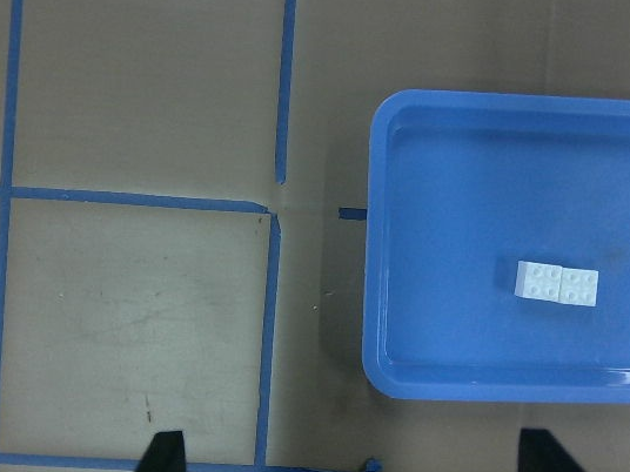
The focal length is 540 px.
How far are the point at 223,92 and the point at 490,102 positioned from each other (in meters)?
0.237

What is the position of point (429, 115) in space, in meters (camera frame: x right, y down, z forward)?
(0.103, -0.108, 0.490)

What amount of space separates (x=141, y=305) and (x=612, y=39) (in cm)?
50.2

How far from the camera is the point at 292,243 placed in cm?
50.1

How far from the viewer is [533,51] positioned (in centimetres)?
50.8

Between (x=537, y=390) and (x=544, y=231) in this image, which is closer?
(x=537, y=390)

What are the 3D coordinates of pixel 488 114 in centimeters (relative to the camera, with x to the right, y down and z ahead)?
(15.3, -10.8, 48.5)

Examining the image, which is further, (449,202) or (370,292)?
(449,202)

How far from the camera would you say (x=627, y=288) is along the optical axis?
1.679 ft

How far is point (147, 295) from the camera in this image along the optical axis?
49.6cm

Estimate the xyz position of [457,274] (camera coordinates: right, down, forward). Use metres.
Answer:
(0.132, 0.035, 0.505)

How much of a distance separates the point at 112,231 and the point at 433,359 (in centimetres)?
31.7

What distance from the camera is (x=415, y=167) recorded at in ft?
1.650

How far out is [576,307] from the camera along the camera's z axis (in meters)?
0.510

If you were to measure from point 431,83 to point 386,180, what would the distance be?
108 millimetres

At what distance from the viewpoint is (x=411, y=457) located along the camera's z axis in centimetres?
50.6

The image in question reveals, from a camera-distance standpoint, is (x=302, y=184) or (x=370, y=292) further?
(x=302, y=184)

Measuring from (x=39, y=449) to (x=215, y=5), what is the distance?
1.427 feet

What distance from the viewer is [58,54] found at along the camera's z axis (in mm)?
490

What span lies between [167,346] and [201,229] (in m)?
0.112

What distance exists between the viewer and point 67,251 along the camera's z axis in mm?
492
